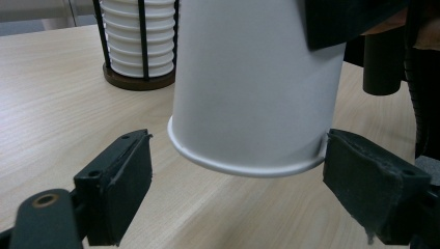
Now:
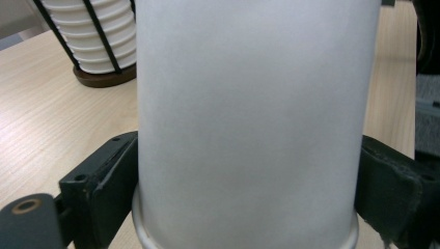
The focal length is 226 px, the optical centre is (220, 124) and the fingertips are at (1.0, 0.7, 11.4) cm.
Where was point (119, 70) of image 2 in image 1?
[148, 77]
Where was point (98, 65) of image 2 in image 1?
[128, 69]
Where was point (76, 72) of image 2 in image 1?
[105, 69]
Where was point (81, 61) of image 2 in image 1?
[113, 61]
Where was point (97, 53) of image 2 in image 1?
[132, 58]
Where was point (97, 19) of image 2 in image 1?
[144, 28]
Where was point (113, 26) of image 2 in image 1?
[156, 38]
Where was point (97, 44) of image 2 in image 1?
[135, 50]
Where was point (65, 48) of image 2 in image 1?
[104, 45]
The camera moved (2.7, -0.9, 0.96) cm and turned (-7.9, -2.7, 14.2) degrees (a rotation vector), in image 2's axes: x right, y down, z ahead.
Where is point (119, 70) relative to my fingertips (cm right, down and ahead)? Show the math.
Match in image 1: (148, 77)
Lens distortion: small
Corrected for the turn = (148, 77) rotated by (7.9, 2.7, -14.2) degrees = (144, 63)
Shift in x = 144 − 119 = 25 px
Pixels from centre = 144 − 220 = -76 px
Depth = (focal length × move right − pixels from centre × move ahead) / shift = (226 × 2.7 − (-76) × 0.96) / 25 = (610.2 − (-72.96)) / 25 = 683.16 / 25 = 27.3 cm
Right of the camera = (x − centre x) × depth / focal length = (119 − 220) × 27.3 / 226 = -12.2 cm
Down from the camera = (y − centre y) × depth / focal length = (70 − 124) × 27.3 / 226 = -6.5 cm
Offset = (right, down, depth) − fingertips = (-12.2, -6.5, 27.3) − (1.0, 0.7, 11.4) = (-13.2, -7.2, 15.9) cm
Is that point where the fingertips would close? no
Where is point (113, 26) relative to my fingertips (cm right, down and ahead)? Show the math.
Match in image 1: (156, 38)
Lens distortion: small
Corrected for the turn = (156, 38) rotated by (7.9, 2.7, -14.2) degrees = (140, 20)
Shift in x = 140 − 113 = 27 px
Pixels from centre = 140 − 220 = -80 px
Depth = (focal length × move right − pixels from centre × move ahead) / shift = (226 × 2.7 − (-80) × 0.96) / 27 = (610.2 − (-76.8)) / 27 = 687 / 27 = 25.4 cm
Right of the camera = (x − centre x) × depth / focal length = (113 − 220) × 25.4 / 226 = -12.0 cm
Down from the camera = (y − centre y) × depth / focal length = (26 − 124) × 25.4 / 226 = -11.0 cm
Offset = (right, down, depth) − fingertips = (-12.0, -11.0, 25.4) − (1.0, 0.7, 11.4) = (-13.0, -11.7, 14.0) cm
Is that point where the fingertips would close? no
